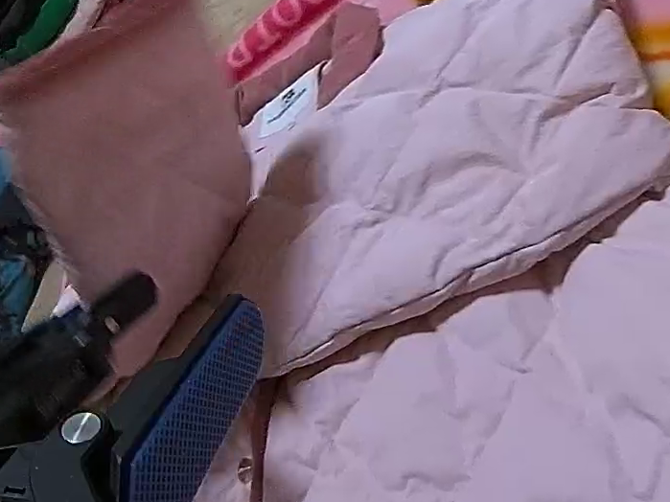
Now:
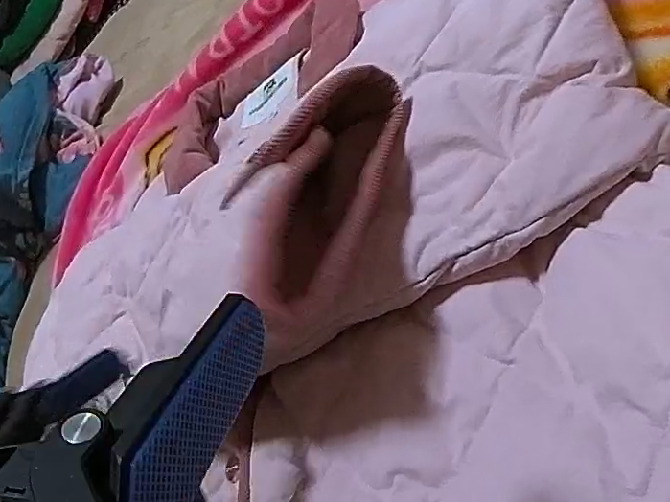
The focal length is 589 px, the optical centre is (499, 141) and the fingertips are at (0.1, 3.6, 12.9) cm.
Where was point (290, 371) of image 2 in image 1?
[305, 375]
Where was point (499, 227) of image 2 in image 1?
[517, 241]
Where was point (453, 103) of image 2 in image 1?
[474, 120]
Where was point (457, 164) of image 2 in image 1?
[477, 179]
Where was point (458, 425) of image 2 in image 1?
[471, 431]
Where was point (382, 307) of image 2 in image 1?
[398, 314]
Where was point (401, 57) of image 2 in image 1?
[421, 73]
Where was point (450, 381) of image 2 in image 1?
[464, 389]
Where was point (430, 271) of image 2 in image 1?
[448, 281]
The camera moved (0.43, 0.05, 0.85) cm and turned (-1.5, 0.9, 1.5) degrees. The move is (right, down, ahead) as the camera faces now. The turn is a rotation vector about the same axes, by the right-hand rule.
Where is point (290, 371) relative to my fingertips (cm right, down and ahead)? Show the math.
Same point in image 1: (305, 375)
Lens distortion: too large to triangulate
Depth ≈ 26.3 cm
Right of the camera ≈ -10.3 cm
Down from the camera ≈ 11.4 cm
From the fingertips = (right, down, depth) − fingertips = (-10.3, 11.4, 26.3) − (0.1, 3.6, 12.9) = (-10.4, 7.8, 13.4) cm
Between the fingers? no
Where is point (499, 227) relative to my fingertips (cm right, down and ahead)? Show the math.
Same point in image 1: (517, 241)
Lens distortion: small
Corrected for the turn = (517, 241) rotated by (1.5, -0.9, -1.5) degrees = (510, 225)
Shift in x = 510 − 499 = 11 px
Pixels from centre = 510 − 499 = 11 px
Depth = (focal length × move right − pixels from centre × move ahead) / shift = (589 × 0.43 − 11 × 0.85) / 11 = (253.27 − 9.35) / 11 = 243.92 / 11 = 22.2 cm
Right of the camera = (x − centre x) × depth / focal length = (499 − 499) × 22.2 / 589 = 0.0 cm
Down from the camera = (y − centre y) × depth / focal length = (227 − 141) × 22.2 / 589 = 3.2 cm
From the fingertips = (right, down, depth) − fingertips = (0.0, 3.2, 22.2) − (0.1, 3.6, 12.9) = (-0.1, -0.4, 9.3) cm
Between the fingers? no
